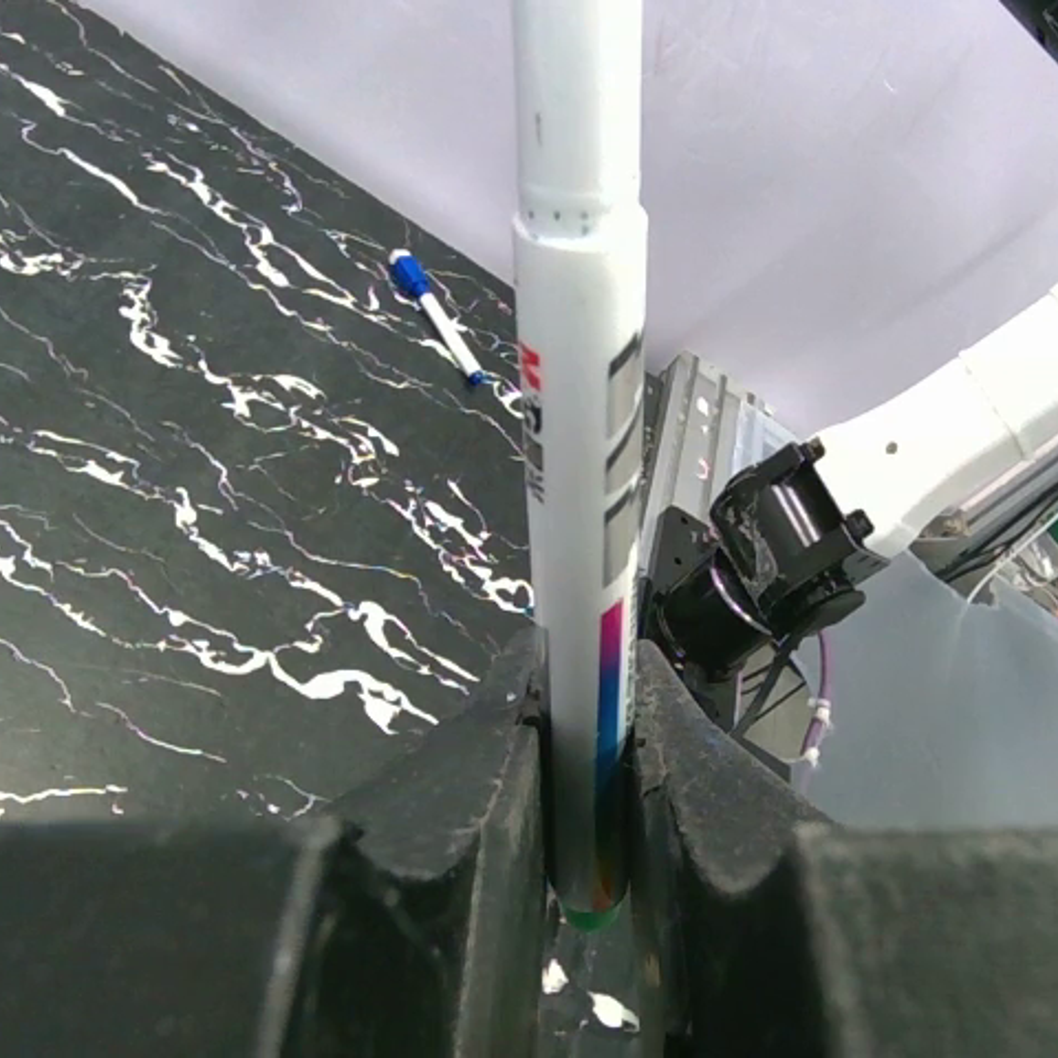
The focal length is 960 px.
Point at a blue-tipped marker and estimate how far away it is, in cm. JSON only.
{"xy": [441, 320], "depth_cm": 62.8}
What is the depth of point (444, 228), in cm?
72.0
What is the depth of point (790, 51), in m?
0.622
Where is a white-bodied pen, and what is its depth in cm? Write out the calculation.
Pixel: (578, 397)
Edge pixels: (527, 463), (641, 462)
Size in pixels = sqrt((641 - 527)^2 + (463 - 462)^2) = 114 px
Physical size: about 1.0 cm
Distance from the camera = focal length * physical size / size in pixels = 960 * 1.0 / 114 = 8.4 cm
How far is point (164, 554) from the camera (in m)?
0.423
